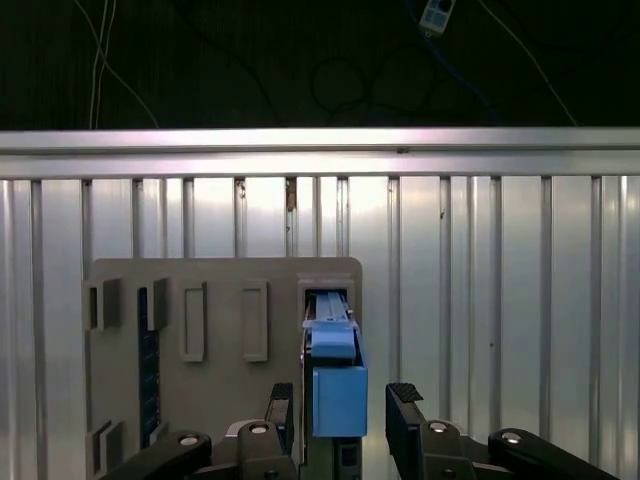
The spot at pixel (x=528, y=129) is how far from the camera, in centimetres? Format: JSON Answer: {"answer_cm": 30.6}
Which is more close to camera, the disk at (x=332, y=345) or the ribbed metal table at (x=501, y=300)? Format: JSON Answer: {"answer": "disk"}
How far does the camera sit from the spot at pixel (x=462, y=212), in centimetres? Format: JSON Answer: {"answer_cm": 31.0}
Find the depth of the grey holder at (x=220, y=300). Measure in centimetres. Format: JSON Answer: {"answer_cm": 30.0}
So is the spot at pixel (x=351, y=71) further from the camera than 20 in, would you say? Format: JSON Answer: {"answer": true}
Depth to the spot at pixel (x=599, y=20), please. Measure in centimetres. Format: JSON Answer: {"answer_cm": 113.6}
